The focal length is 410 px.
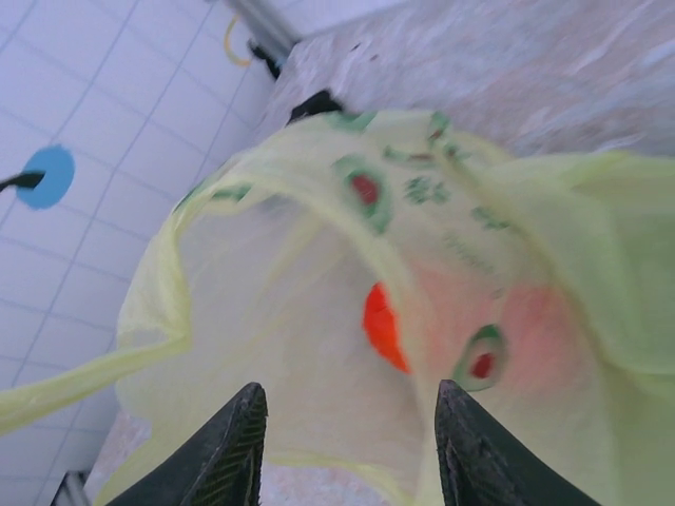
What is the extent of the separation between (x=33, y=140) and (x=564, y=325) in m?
0.585

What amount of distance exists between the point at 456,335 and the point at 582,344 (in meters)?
0.071

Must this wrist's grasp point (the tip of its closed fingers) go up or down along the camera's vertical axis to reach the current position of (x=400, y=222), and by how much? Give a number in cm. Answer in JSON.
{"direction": "up", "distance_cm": 4.8}

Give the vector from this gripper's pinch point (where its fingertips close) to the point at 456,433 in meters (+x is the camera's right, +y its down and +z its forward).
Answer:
(0.020, 0.000, -0.017)

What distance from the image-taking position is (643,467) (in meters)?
0.187

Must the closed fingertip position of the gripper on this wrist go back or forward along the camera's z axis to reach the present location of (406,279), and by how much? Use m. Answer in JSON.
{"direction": "forward", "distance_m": 0.075}

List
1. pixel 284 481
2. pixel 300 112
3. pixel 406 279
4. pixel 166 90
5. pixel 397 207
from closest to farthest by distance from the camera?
pixel 406 279, pixel 397 207, pixel 284 481, pixel 300 112, pixel 166 90

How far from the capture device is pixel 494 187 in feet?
0.740

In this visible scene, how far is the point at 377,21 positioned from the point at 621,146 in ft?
1.217

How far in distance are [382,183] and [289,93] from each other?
46.6 cm

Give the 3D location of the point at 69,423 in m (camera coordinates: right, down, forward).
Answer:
(-0.374, 0.233, 0.560)

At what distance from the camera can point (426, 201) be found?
21.0cm

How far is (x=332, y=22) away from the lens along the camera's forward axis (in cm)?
62.6

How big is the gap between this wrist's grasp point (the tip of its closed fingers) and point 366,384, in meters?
0.225

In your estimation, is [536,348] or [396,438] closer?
[536,348]

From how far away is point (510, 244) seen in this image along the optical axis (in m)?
0.209

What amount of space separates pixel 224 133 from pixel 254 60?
13.7 cm

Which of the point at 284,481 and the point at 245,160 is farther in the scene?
the point at 284,481

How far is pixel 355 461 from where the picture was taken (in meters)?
0.284

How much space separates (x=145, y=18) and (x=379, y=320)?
54.8 centimetres

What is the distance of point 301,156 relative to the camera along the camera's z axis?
0.599 ft

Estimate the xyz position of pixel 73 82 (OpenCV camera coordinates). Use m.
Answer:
(-0.335, -0.213, 0.509)

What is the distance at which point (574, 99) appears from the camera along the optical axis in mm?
313

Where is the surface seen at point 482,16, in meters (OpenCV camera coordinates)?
(0.142, -0.240, 0.413)

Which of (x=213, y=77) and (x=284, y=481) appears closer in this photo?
(x=284, y=481)

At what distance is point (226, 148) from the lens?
2.190ft

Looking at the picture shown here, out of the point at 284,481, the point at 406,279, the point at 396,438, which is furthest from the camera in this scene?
the point at 284,481
